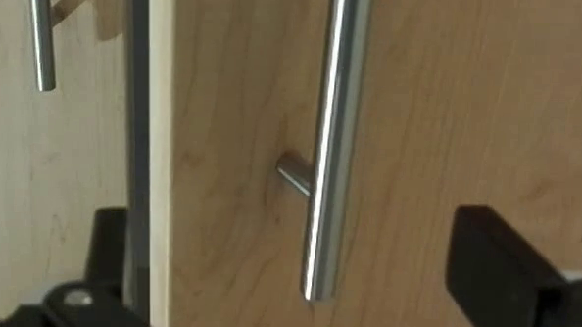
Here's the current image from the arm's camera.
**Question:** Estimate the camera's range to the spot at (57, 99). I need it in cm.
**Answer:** 44.8 cm

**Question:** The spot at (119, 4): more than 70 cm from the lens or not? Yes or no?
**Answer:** no

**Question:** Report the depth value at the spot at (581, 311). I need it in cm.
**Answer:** 12.4 cm

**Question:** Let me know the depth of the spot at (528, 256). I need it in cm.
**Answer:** 14.7 cm

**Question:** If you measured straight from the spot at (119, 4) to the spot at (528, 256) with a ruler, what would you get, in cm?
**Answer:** 32.9 cm

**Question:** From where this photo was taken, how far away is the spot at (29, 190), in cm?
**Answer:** 47.9 cm

